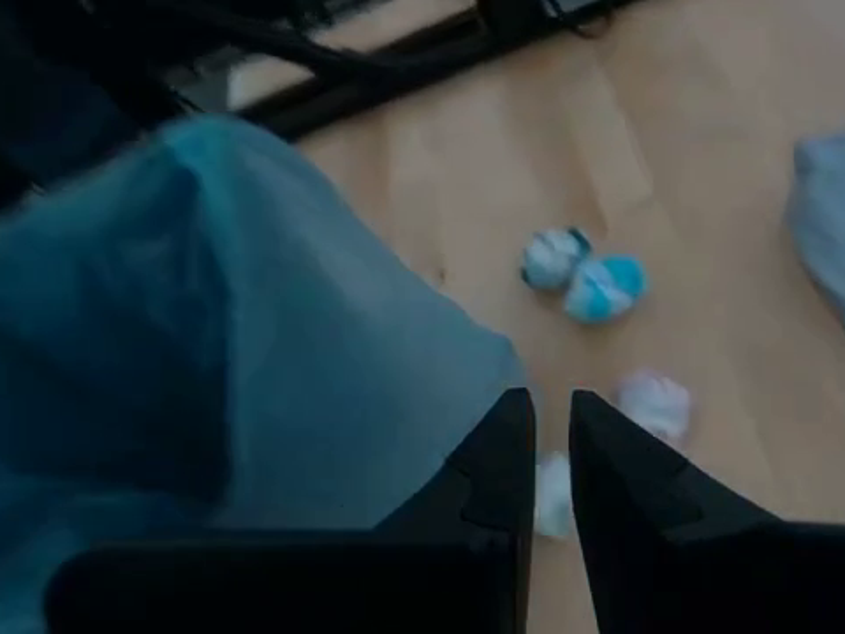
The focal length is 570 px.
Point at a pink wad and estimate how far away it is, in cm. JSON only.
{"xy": [650, 404], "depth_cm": 35.1}
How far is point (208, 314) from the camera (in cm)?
29.1
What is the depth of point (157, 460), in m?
0.33
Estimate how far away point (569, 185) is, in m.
0.49
